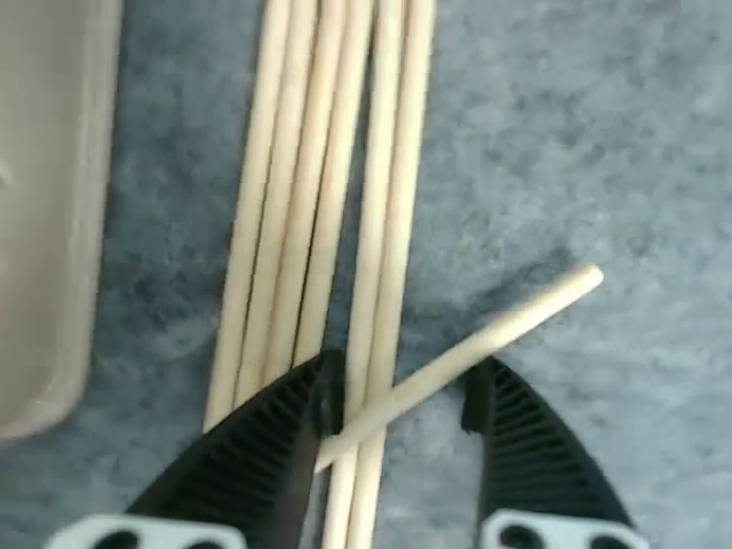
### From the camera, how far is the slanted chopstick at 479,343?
Roughly 4.3 inches

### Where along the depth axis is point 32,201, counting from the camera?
Roughly 4.3 inches

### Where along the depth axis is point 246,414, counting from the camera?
Roughly 3.8 inches

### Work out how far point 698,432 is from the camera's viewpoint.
Roughly 4.4 inches

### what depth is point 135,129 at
Roughly 4.4 inches

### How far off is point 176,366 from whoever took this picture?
Roughly 4.6 inches

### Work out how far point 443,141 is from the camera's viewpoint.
Roughly 4.3 inches

